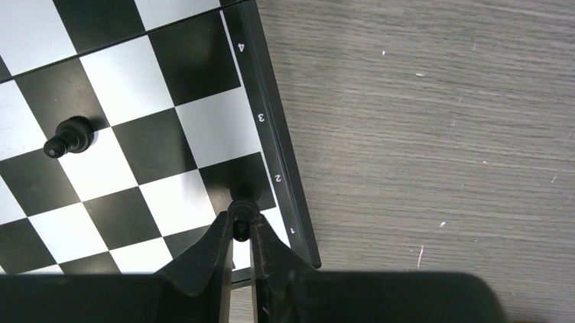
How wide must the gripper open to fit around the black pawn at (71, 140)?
Approximately 1.5 cm
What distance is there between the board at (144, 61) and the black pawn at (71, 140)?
Approximately 4.7 cm
